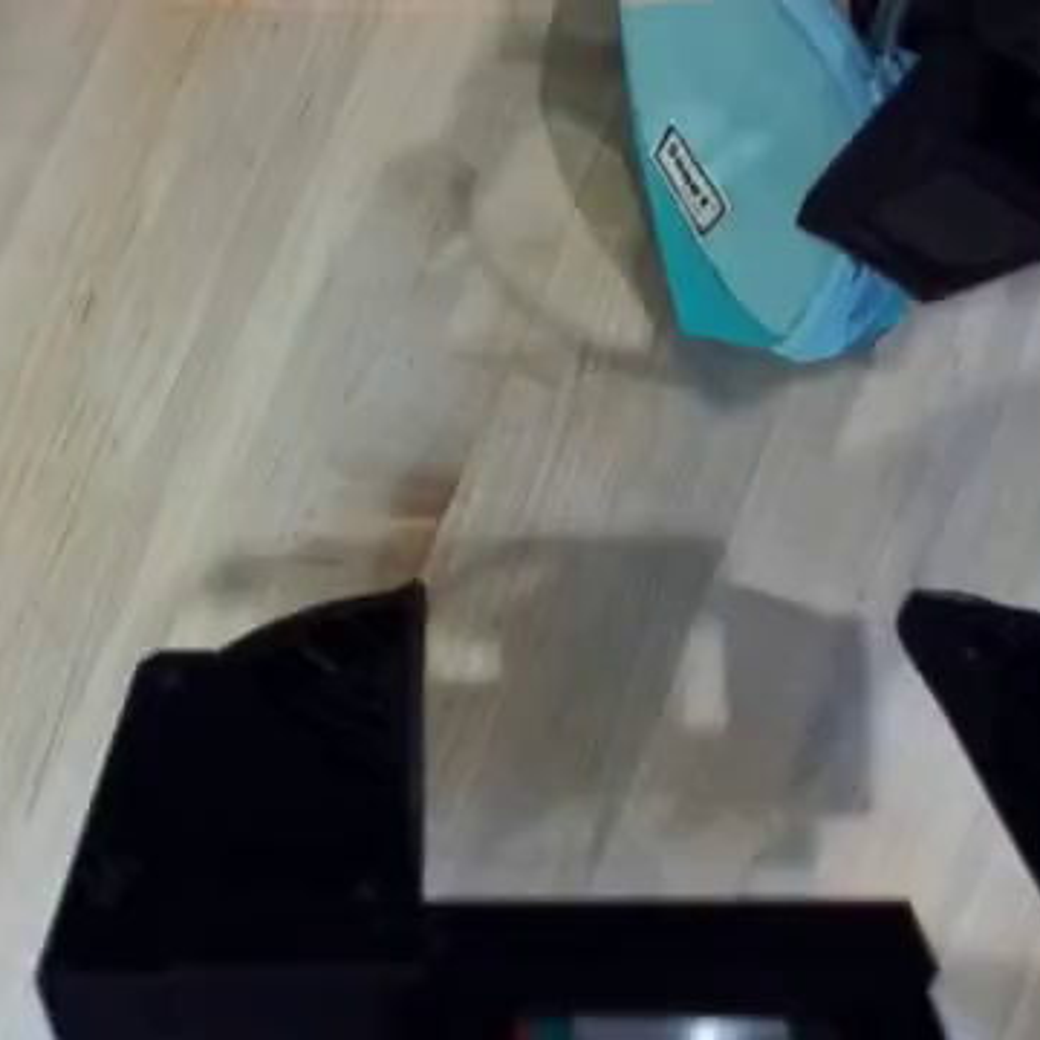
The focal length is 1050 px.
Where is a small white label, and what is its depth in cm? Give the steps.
Position in the image: (697, 192)
Endpoints: (662, 142), (716, 223)
Apparent span = √((716 − 662)² + (223 − 142)²) = 97 px
True span ≈ 3.2 cm
Distance from the camera = focal length × true span ÷ apparent span = 1050 × 3.2 ÷ 97 = 34.6 cm
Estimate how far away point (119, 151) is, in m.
0.38
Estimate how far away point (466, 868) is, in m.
0.35
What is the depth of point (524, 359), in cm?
36.5
